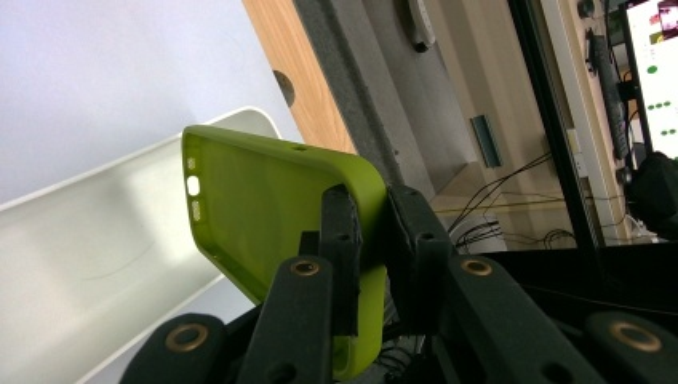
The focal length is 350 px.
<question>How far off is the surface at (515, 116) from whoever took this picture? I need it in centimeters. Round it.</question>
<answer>125 cm</answer>
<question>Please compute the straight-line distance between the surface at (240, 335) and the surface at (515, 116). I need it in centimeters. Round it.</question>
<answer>139 cm</answer>
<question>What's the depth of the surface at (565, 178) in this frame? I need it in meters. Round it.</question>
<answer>0.91 m</answer>
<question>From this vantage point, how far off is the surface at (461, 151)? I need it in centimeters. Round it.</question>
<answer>202 cm</answer>
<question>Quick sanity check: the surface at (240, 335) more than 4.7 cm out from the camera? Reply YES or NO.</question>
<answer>YES</answer>
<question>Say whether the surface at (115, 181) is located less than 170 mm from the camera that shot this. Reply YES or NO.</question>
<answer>NO</answer>
